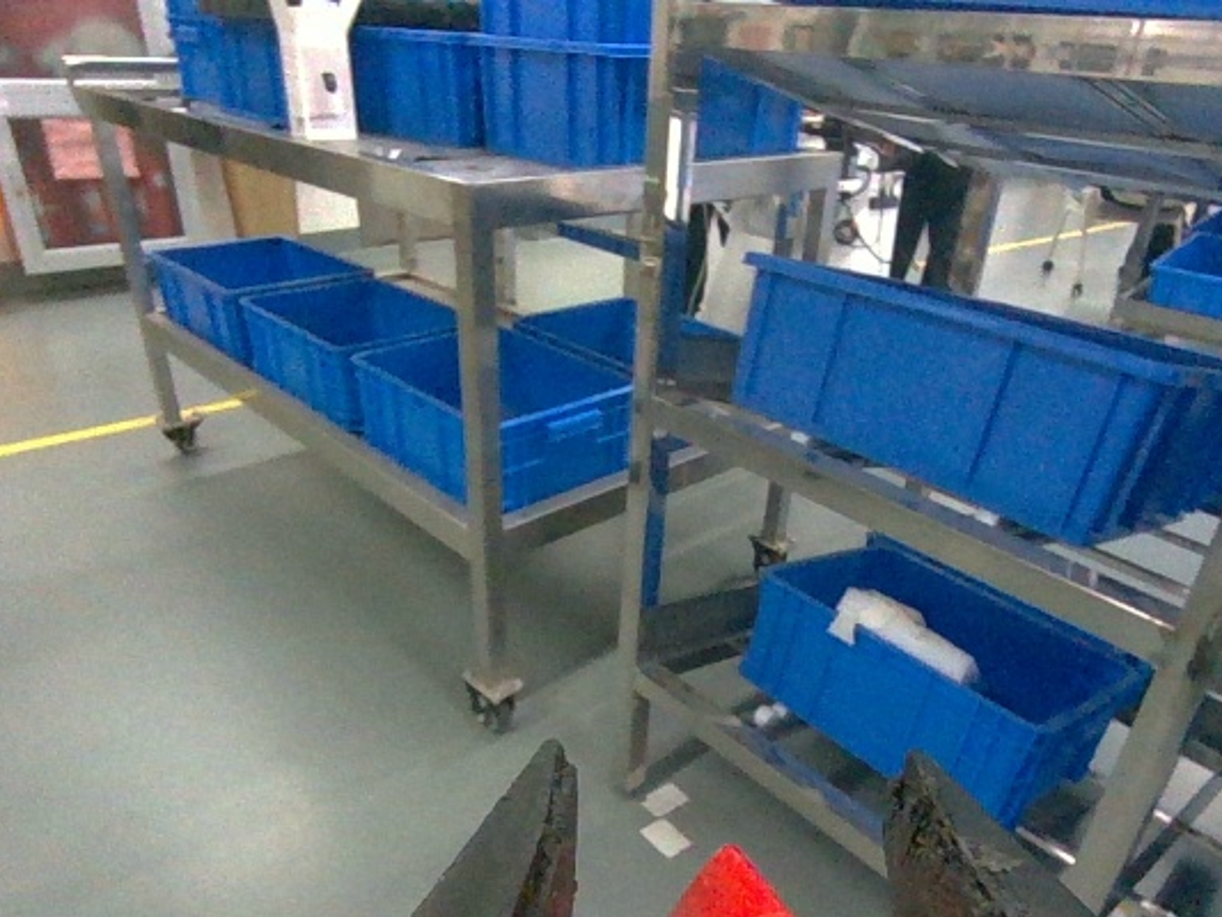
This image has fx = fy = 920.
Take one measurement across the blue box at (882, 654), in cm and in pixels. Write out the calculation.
True span ≈ 47.5 cm
Opposite edges: (761, 595), (1091, 756)
Apparent span = √((1091 − 761)² + (756 − 595)²) = 367 px
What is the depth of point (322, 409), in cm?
178.5
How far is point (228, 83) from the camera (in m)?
1.87
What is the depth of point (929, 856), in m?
0.08
